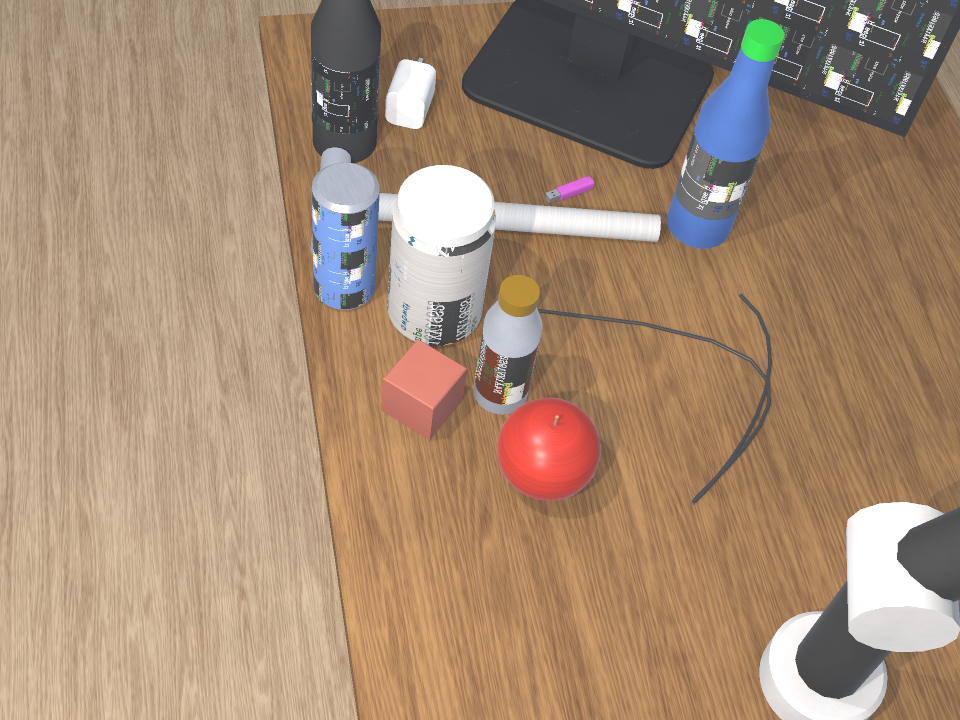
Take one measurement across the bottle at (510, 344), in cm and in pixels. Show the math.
Physical size ≈ 4.4 cm
Edges: (481, 338), (537, 350)
Size in the image = √((537 − 481)² + (350 − 338)²) = 57 px
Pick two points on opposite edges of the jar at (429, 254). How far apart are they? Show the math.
Physical size ≈ 7.8 cm
Edges: (390, 252), (489, 258)
Size in the image = √((489 − 390)² + (258 − 252)²) = 99 px
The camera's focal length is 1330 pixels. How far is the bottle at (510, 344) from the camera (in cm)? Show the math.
Depth = focal length × physical size / size in the image = 1330 × 4.4 / 57 = 102.7 cm
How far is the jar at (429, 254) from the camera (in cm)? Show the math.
Depth = focal length × physical size / size in the image = 1330 × 7.8 / 99 = 104.8 cm
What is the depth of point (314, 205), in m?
1.049
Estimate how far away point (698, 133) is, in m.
1.129
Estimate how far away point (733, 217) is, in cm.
119.8
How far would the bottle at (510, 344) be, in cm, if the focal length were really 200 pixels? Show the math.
Depth = focal length × physical size / size in the image = 200 × 4.4 / 57 = 15.4 cm
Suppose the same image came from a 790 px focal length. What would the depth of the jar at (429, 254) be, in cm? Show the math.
Depth = focal length × physical size / size in the image = 790 × 7.8 / 99 = 62.2 cm
